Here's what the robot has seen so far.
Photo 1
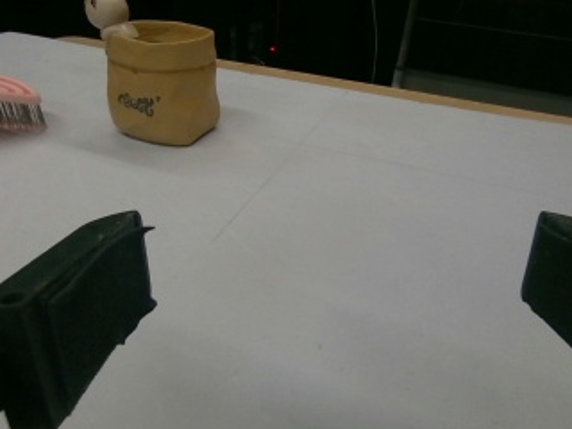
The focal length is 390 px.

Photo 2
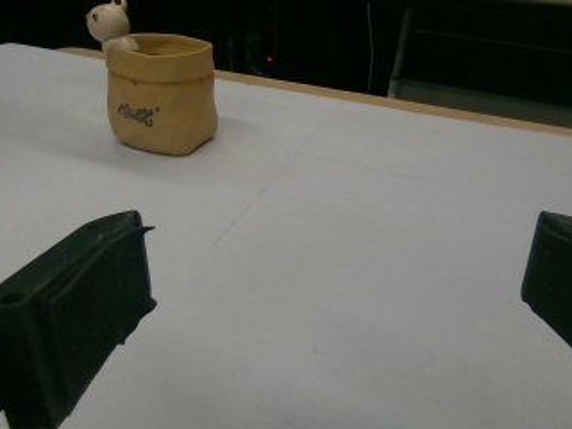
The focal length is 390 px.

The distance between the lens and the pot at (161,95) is 28.1 centimeters.
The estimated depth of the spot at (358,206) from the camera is 25.7 centimeters.
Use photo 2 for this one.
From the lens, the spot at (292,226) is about 23.8 centimeters away.
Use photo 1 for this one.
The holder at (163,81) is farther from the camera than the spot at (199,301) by 9.3 centimeters.
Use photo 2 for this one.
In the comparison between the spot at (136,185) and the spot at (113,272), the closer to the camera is the spot at (113,272).
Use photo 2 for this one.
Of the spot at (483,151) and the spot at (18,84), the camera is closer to the spot at (483,151).
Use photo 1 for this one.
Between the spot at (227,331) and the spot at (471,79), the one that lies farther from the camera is the spot at (471,79).
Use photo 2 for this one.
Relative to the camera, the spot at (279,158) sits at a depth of 31.3 centimeters.
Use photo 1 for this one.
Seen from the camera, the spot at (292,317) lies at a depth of 17.3 centimeters.
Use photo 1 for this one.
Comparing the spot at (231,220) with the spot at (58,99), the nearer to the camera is the spot at (231,220).
